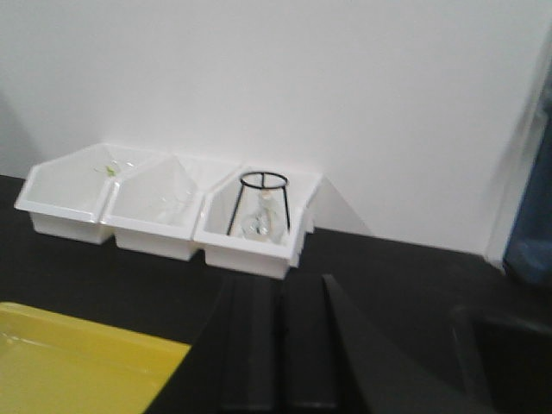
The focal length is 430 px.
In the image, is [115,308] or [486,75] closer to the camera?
[115,308]

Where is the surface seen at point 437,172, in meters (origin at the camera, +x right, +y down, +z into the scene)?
(0.290, -0.039, 0.747)

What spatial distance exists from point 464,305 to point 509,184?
0.779ft

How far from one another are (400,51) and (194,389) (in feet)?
2.34

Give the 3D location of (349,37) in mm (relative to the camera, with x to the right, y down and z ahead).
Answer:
(128, -263, 708)

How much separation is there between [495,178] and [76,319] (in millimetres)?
671

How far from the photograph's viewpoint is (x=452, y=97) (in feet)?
2.30

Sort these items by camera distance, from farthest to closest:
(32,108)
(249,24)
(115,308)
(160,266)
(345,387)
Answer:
(32,108) > (249,24) > (160,266) > (115,308) > (345,387)

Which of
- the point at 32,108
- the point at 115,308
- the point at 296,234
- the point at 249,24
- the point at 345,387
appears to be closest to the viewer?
the point at 345,387

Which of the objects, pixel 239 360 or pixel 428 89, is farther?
pixel 428 89

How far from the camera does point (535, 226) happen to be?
709mm

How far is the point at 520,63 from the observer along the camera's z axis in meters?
0.66

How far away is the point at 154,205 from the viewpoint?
807mm

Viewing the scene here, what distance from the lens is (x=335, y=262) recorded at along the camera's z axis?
0.71m

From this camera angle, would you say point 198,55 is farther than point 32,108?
No

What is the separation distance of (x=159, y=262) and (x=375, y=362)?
2.097 ft

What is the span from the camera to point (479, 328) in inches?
23.01

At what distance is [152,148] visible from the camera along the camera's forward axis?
0.88 metres

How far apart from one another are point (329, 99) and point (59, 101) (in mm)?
565

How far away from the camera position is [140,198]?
755 millimetres

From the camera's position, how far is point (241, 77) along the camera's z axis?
777mm

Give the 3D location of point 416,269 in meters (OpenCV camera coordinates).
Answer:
(0.240, 0.125, 0.711)
